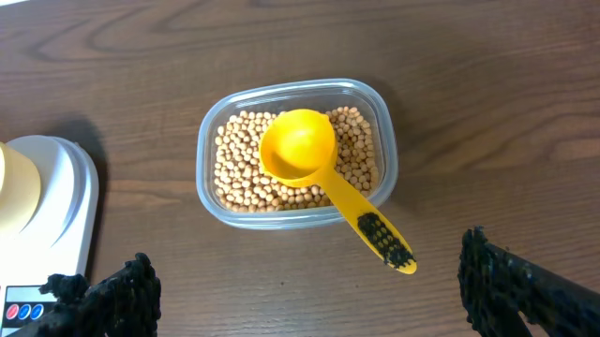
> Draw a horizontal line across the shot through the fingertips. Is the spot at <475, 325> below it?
Yes.
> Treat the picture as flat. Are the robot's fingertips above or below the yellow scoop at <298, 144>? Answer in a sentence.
In the picture, the robot's fingertips are below the yellow scoop at <298, 144>.
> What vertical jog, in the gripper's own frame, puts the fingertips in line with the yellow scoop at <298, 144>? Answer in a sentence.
In the tool frame, the vertical correction needed to align with the yellow scoop at <298, 144> is 23 mm down.
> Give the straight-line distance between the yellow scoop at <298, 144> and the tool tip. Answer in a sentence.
Measured at the fingertips, my distance to the yellow scoop at <298, 144> is 183 mm.
